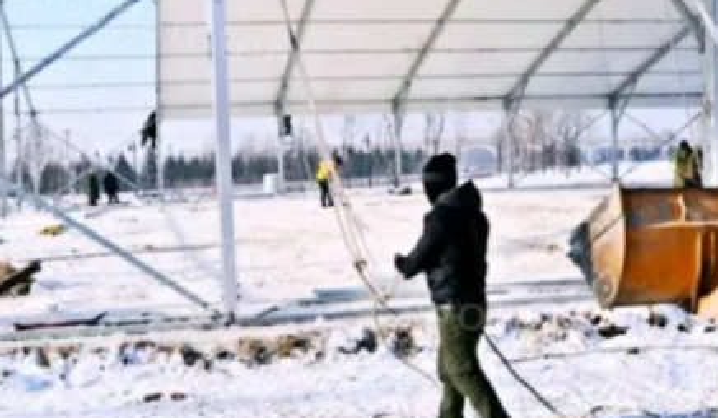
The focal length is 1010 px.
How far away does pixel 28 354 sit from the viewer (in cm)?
738

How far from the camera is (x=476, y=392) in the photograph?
5.24m

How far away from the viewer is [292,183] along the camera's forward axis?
135ft

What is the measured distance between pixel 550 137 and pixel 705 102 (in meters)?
39.7

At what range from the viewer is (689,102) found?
76.2ft

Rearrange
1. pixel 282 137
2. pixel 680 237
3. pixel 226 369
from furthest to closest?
pixel 282 137 → pixel 226 369 → pixel 680 237

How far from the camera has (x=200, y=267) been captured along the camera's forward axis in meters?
12.0

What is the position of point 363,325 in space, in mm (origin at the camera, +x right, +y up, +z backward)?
(33, -913, -7949)

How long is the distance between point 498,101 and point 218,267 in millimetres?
13395

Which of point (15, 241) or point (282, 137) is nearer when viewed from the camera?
point (15, 241)

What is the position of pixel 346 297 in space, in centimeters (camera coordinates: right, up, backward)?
(-11, -78, -901)

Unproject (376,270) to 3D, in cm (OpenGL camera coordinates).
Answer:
(18, -65, -1061)

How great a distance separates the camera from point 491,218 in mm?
18358

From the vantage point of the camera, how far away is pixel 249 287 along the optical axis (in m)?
10.0

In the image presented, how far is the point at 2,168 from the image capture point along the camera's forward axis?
72.1ft

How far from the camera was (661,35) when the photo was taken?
1778 centimetres

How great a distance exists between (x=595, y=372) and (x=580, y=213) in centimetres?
1179

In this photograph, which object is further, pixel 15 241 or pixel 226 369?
pixel 15 241

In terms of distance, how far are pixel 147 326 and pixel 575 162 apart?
39.3m

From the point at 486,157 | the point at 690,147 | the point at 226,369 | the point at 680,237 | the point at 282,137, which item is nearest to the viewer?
the point at 680,237

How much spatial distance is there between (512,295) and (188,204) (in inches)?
844

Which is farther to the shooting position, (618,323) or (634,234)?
(618,323)

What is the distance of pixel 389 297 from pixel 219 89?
7.11 feet
